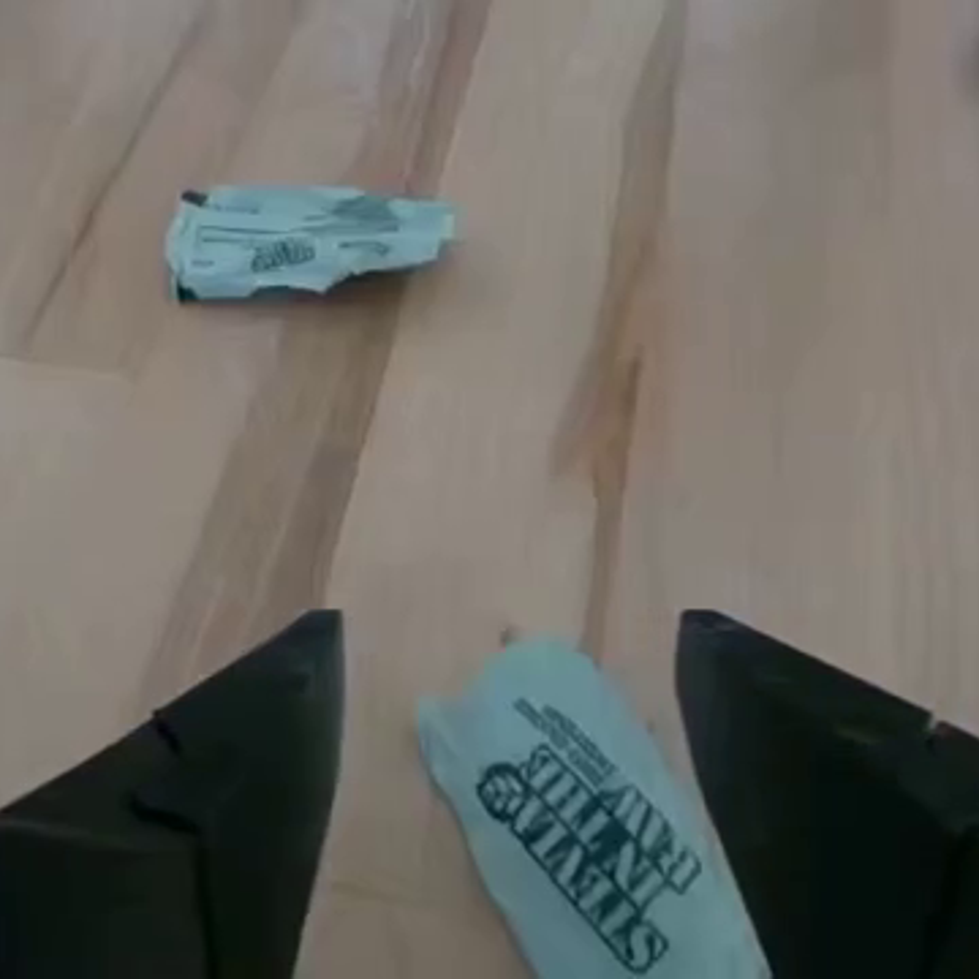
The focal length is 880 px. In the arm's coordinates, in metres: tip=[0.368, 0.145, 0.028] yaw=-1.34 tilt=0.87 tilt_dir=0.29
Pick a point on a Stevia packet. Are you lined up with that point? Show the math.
Stevia packet: at (591, 800)
Going straight down, the gripper lands at: (505, 700)
Error right in the image ≈ 0.012 m
Error up in the image ≈ -0.014 m
Image right, in the arm's axes = (cos(yaw), sin(yaw)) = (cos(-1.34), sin(-1.34)) = (0.229, -0.973)
Image up, in the arm's axes = (-sin(yaw), cos(yaw)) = (0.973, 0.229)
Move = error right × image right + error up × image up = 0.012 × (0.229, -0.973) + (-0.014) × (0.973, 0.229) = (-0.011, -0.015) m
Goal = tip + move = (0.368, 0.145) + (-0.011, -0.015) = (0.357, 0.130) m
Distance to move = √((-0.011)² + (-0.015)²) = 0.019 m
Lined up (within 0.02 m)? 0.019 < 0.02, so yes
